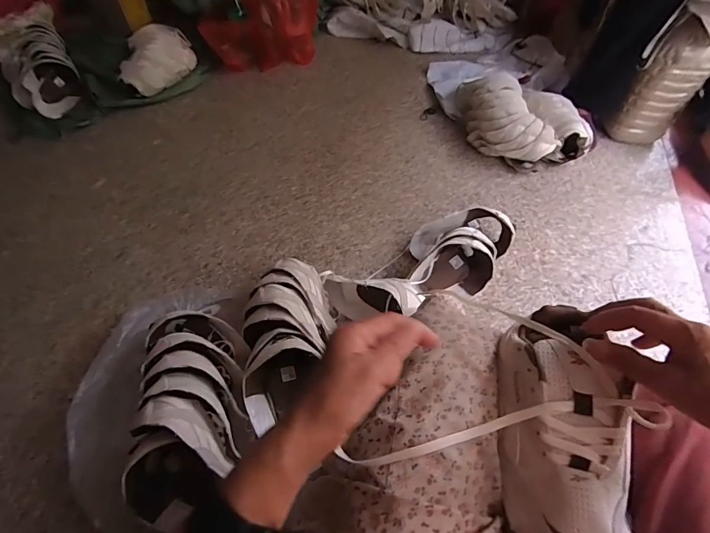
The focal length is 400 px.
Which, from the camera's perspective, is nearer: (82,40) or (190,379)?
(190,379)

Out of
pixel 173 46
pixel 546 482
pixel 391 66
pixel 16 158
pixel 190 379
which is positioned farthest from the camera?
pixel 391 66

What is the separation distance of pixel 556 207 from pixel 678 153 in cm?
55.7

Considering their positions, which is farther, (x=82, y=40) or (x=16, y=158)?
(x=82, y=40)

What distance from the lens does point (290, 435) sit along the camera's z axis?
0.27 metres

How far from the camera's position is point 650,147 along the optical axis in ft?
4.13

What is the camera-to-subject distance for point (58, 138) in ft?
3.91

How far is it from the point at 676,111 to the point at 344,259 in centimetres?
108.1

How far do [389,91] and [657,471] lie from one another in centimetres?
143.1

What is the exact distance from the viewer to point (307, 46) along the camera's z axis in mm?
1545

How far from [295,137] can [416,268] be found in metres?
0.64

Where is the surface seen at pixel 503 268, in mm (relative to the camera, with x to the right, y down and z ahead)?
(366, 5, 986)

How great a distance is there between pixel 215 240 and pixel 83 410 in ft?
1.56

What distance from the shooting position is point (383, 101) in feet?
4.89

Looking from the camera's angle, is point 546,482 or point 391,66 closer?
point 546,482

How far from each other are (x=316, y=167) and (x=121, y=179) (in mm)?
532

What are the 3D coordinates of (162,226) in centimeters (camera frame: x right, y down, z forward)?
(-50.5, -10.5, 105.2)

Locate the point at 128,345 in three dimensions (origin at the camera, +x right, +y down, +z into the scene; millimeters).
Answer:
(-431, 151, 762)

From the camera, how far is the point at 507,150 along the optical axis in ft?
3.70

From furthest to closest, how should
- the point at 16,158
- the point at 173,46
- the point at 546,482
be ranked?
1. the point at 173,46
2. the point at 16,158
3. the point at 546,482

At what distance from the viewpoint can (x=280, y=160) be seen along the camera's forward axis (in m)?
1.25

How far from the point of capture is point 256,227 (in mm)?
1053

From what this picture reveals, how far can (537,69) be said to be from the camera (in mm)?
1425
